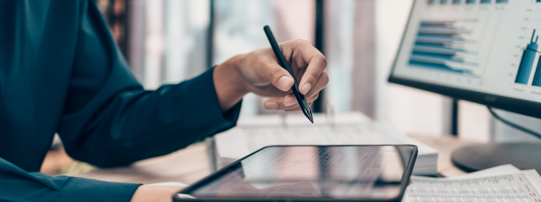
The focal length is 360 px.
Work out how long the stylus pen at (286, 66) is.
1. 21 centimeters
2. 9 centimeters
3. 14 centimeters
3
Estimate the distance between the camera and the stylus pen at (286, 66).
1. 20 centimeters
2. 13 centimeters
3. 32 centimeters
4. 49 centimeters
4
